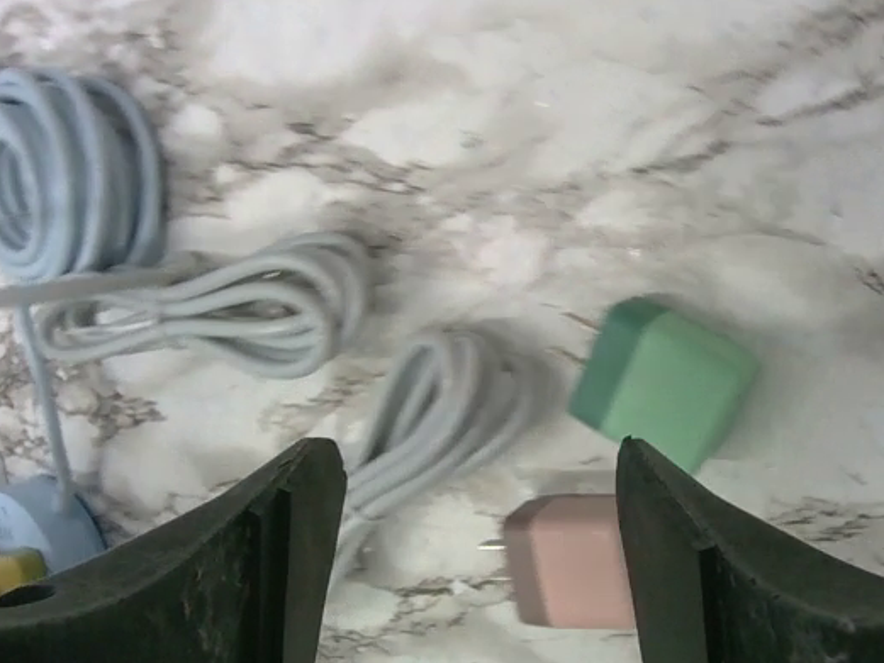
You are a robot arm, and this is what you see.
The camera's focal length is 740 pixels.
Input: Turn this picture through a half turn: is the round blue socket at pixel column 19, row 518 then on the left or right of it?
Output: Right
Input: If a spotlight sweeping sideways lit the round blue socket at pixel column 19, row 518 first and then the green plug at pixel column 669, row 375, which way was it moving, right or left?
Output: Right
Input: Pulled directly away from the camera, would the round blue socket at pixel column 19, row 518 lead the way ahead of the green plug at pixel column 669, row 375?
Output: Yes
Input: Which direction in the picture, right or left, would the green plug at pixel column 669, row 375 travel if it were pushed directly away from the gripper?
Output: Right
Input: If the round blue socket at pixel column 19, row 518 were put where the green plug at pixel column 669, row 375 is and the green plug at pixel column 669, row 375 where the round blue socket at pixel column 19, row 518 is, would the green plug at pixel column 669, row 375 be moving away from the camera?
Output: Yes
